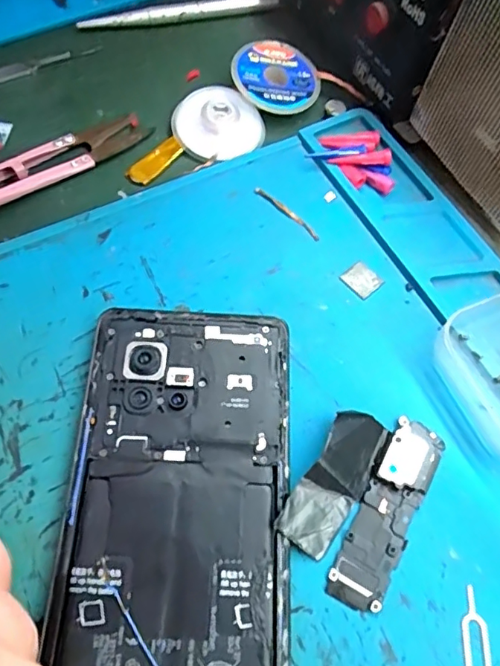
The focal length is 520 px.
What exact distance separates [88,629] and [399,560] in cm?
10.2

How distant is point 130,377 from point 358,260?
110mm

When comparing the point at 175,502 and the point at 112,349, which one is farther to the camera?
the point at 112,349

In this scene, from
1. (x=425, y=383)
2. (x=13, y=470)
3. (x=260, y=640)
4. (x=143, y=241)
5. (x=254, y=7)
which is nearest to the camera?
(x=260, y=640)

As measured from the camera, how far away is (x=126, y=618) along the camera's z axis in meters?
0.158

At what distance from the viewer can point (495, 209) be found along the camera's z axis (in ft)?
0.777

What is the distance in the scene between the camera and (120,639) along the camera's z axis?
0.156 m

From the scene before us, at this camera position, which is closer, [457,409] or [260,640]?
[260,640]

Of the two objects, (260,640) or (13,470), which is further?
(13,470)

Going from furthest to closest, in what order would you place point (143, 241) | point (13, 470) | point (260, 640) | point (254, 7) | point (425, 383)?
point (254, 7)
point (143, 241)
point (425, 383)
point (13, 470)
point (260, 640)

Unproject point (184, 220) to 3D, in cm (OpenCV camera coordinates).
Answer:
(-2.9, -5.1, 23.6)

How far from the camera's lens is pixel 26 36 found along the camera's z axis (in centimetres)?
28.3

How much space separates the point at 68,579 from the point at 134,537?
2.3 cm

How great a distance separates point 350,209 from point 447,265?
0.051 metres

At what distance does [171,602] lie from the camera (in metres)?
0.161

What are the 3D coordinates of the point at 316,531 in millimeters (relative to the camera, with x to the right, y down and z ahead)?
(22, 67, 176)

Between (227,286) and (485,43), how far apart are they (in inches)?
5.71

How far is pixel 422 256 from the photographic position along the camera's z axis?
0.231 meters

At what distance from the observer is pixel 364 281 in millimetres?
224

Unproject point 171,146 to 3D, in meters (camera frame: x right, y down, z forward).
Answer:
(-0.038, -0.090, 0.254)

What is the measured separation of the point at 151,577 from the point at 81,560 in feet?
0.075

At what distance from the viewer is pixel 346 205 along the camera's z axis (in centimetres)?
24.4

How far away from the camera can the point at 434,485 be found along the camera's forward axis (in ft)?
0.617
